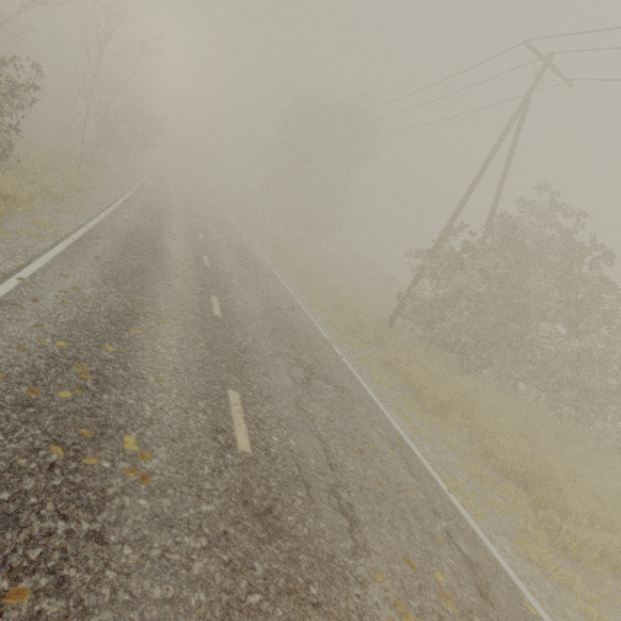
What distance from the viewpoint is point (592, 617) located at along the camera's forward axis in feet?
20.7

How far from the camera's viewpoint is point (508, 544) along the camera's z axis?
23.5ft

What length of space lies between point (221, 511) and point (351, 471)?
245cm

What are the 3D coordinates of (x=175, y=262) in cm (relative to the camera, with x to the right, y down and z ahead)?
(-390, -137, 1295)

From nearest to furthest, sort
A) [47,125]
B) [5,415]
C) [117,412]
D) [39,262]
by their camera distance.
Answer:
[5,415] → [117,412] → [39,262] → [47,125]

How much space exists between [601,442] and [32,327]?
1720 centimetres

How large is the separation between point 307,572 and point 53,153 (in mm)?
26516

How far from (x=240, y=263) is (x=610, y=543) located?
13426mm

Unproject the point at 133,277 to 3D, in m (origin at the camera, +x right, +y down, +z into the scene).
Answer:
(-3.93, -0.74, 9.92)

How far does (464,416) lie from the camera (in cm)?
1310

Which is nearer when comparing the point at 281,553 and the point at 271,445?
the point at 281,553

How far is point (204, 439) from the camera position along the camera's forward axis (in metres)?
5.28

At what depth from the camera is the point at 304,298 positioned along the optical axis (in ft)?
61.2

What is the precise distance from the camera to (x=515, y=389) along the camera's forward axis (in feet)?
55.9

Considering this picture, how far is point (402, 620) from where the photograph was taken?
4.20 metres

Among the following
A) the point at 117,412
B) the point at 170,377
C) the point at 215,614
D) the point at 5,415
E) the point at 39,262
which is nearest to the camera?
the point at 215,614

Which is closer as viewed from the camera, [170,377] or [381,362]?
[170,377]

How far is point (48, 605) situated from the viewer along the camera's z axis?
277 centimetres

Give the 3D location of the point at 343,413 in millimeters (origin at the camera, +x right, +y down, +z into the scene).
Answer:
(549, 1809, 8273)

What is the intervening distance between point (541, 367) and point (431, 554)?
12179 millimetres

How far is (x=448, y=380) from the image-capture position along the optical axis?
14.8 m

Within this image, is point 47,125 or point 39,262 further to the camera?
point 47,125

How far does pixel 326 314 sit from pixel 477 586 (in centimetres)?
1217
